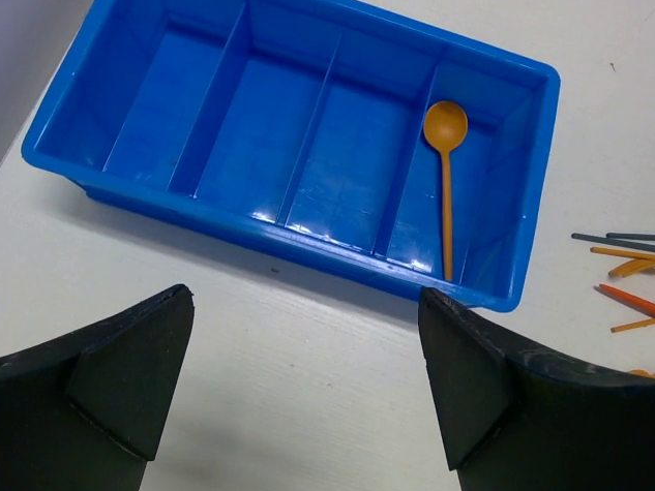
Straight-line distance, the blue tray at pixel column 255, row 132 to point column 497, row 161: 21.6 cm.
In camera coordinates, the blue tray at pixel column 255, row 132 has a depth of 36.0 cm.
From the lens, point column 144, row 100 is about 35.4 cm away.
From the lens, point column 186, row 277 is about 33.1 cm away.
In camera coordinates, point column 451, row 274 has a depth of 35.0 cm.
